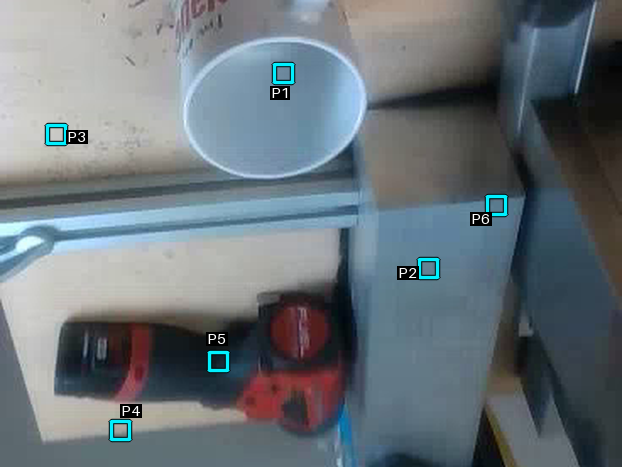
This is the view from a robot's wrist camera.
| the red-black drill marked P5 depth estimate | 68.8 centimetres |
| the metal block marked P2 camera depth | 56.9 centimetres |
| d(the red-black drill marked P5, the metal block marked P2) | 18.5 centimetres |
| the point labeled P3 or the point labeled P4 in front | The point labeled P3 |
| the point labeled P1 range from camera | 49.9 centimetres |
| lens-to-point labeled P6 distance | 53.5 centimetres |
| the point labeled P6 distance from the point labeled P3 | 23.7 centimetres |
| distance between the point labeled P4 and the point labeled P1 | 38.5 centimetres |
